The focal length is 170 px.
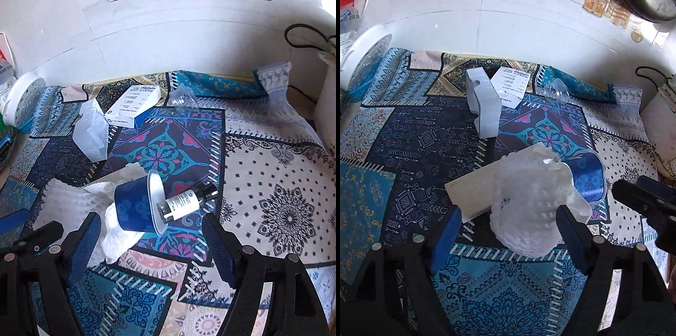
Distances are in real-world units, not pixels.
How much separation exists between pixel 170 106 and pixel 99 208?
24.6 centimetres

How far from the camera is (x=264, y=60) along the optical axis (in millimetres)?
242

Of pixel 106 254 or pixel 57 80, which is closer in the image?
pixel 106 254

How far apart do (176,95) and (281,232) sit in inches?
10.43

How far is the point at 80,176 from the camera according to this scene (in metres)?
0.26

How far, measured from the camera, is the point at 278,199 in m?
0.19

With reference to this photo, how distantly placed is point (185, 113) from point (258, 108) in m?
0.15

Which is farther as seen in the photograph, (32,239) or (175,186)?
(175,186)

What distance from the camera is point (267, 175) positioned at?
0.698 feet

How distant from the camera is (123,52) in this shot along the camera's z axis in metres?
0.30

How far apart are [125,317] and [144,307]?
1.09 inches

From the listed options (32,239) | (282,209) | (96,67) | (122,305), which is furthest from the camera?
(96,67)

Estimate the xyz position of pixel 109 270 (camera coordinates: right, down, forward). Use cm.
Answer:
(-6.9, 12.7, 17.2)

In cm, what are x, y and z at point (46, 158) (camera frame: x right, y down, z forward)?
(-27.0, -2.3, 30.8)

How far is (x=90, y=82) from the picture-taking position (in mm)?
378

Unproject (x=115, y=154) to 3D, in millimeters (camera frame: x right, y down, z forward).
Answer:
(-87, -23, 275)

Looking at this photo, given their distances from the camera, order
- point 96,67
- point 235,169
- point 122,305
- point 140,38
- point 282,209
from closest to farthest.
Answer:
point 122,305 → point 282,209 → point 235,169 → point 140,38 → point 96,67

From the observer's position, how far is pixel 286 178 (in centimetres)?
20.5

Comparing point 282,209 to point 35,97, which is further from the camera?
point 35,97

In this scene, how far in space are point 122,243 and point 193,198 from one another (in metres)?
0.09

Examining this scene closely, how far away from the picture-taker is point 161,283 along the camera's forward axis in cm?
15.9

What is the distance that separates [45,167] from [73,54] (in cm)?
29.0

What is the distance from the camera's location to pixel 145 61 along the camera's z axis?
313 millimetres
